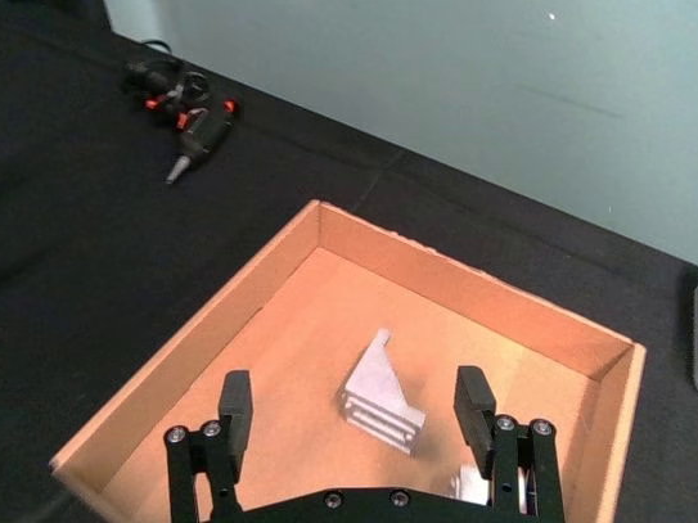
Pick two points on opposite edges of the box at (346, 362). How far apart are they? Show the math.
Real size ~ 24.3 cm
Opposite edges: (148, 362), (643, 362)
Size in pixels = 643 - 148 = 495 px
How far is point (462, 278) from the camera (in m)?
0.30
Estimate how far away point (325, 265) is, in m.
0.34
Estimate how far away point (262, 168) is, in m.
0.42
